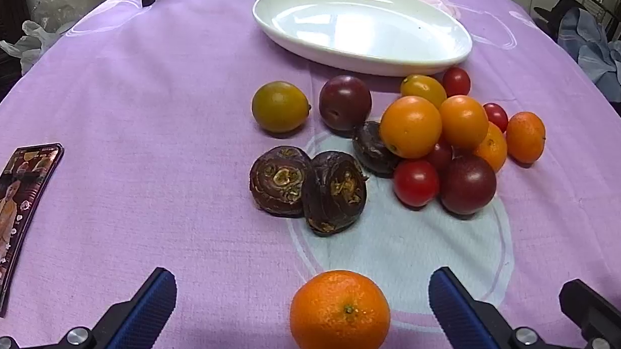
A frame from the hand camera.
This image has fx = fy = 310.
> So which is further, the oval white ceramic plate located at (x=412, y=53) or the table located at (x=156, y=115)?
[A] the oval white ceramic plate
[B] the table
A
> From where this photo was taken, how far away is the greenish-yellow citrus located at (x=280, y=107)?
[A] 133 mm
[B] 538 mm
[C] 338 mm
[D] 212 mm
D
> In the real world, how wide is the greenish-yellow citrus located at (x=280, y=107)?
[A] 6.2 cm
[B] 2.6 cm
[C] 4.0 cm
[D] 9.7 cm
C
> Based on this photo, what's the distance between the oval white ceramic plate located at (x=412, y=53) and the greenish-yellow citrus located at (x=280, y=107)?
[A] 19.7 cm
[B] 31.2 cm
A
